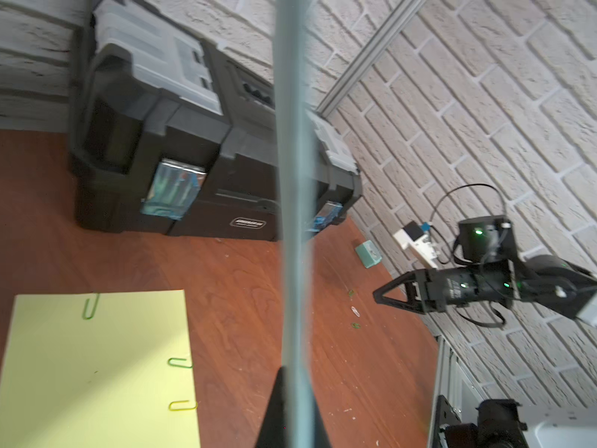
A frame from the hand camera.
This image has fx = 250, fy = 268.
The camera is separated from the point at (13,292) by 8.7 inches.
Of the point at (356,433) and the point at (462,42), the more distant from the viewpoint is the point at (462,42).
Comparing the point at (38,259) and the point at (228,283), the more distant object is the point at (228,283).
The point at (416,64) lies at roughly 26.1 inches from the camera.
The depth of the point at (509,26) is 22.1 inches.
